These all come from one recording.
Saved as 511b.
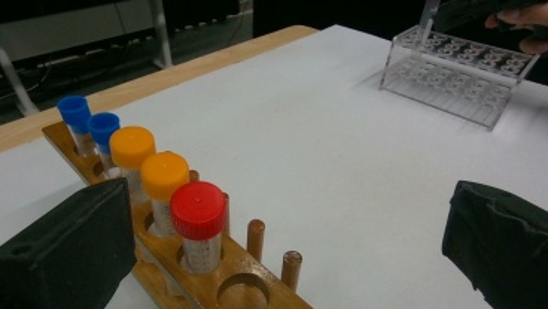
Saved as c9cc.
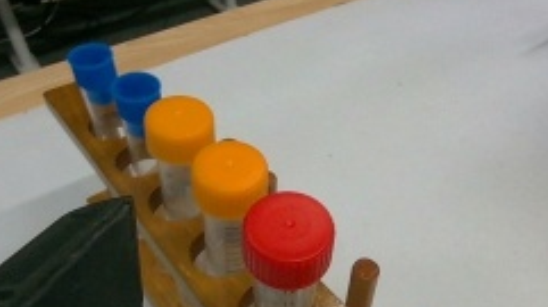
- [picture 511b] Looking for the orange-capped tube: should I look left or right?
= left
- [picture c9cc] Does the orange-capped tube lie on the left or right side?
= left
